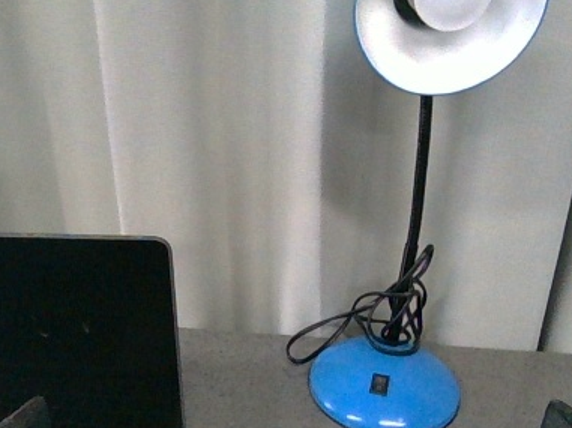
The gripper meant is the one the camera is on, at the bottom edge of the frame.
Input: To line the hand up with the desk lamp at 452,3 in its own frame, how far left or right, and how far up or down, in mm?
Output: 123 millimeters to the right and 35 millimeters up.
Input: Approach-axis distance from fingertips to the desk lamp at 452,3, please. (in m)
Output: 0.322 meters.
